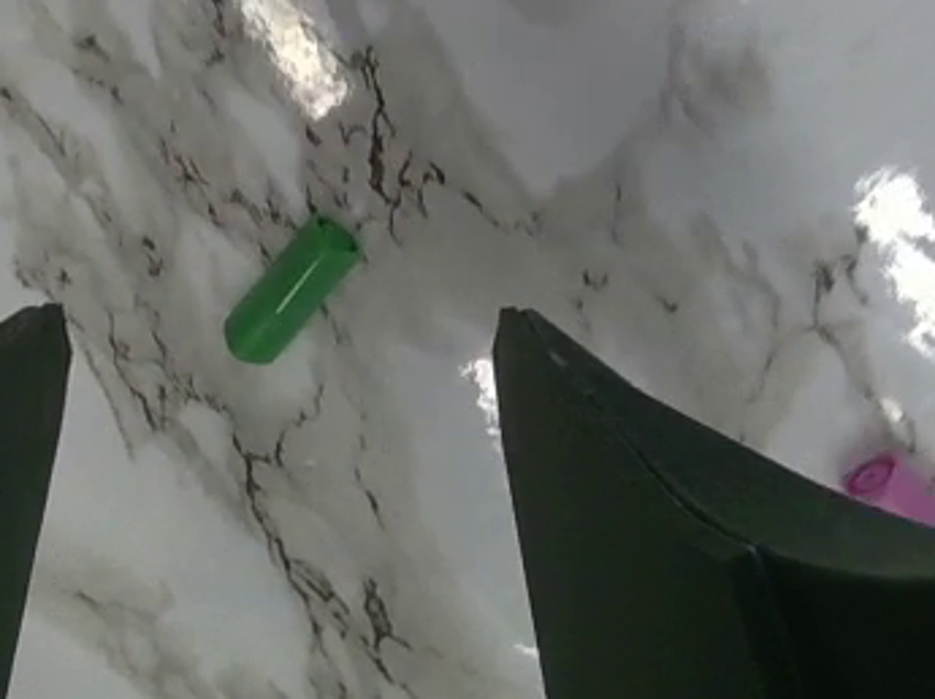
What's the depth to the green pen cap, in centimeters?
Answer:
20.2 cm
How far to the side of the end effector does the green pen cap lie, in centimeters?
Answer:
right: 0.3 cm
